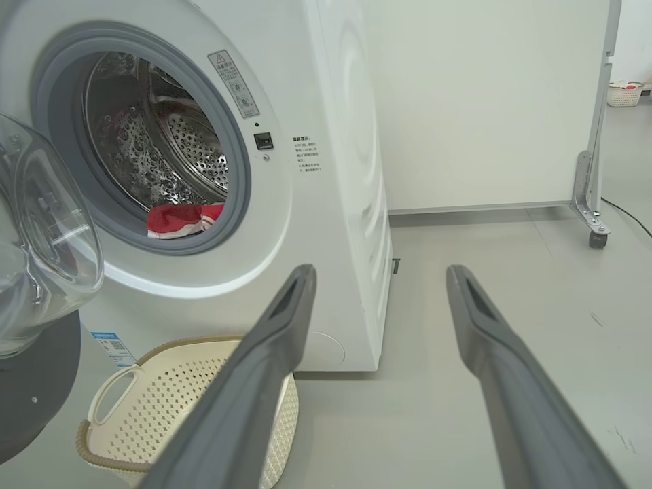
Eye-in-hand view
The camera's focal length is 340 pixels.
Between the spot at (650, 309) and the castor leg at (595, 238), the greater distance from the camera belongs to the castor leg at (595, 238).
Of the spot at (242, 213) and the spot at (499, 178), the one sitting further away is the spot at (499, 178).
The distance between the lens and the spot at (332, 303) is 530 mm.
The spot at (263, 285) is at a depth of 543 mm.
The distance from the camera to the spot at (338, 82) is 470 mm.
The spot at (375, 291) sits 621 mm from the camera.
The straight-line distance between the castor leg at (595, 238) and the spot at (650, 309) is 259 mm.
